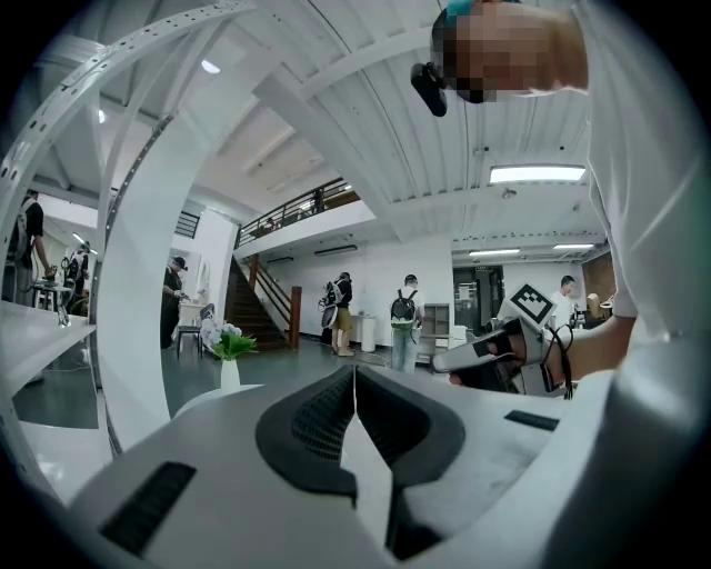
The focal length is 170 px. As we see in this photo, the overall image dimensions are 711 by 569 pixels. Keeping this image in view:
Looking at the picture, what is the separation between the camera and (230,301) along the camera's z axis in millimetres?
2157

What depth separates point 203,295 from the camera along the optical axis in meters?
2.219

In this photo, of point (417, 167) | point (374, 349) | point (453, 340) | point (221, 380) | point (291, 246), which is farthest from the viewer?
point (291, 246)

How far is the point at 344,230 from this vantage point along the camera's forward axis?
3117mm

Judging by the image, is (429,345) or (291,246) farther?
(291,246)

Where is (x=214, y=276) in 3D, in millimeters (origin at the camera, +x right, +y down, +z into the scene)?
(-2203, -129, 2203)

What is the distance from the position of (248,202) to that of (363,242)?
5292 mm

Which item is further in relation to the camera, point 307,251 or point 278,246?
point 307,251

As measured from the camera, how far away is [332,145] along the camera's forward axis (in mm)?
1327

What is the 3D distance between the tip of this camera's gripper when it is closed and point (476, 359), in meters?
0.162

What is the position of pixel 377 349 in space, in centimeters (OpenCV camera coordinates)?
(49.2, 143.0, 351.5)

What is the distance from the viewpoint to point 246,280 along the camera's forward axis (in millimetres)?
4371

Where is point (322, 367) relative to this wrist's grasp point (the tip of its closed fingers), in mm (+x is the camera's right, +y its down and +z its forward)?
(-494, 1213, 2272)

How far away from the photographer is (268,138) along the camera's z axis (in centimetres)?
405.4

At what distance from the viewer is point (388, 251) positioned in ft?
12.405

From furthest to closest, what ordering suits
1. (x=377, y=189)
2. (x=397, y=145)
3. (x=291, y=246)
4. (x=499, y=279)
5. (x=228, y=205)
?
1. (x=228, y=205)
2. (x=499, y=279)
3. (x=291, y=246)
4. (x=377, y=189)
5. (x=397, y=145)

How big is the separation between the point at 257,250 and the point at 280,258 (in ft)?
2.597

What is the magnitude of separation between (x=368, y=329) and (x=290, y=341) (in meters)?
1.605

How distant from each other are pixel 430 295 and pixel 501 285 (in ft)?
11.313

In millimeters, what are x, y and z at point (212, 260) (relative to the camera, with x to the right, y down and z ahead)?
(-2448, -410, 2380)

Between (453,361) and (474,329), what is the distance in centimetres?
617.9

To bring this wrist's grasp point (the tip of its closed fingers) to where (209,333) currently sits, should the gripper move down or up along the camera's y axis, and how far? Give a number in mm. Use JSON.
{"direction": "down", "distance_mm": 123}

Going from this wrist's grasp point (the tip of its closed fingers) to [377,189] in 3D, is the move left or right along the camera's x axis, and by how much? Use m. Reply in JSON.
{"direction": "right", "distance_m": 0.298}

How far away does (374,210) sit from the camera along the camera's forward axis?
7.958 ft

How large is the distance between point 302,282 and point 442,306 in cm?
378.3

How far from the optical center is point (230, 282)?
7.116 feet

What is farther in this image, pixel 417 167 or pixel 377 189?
pixel 377 189
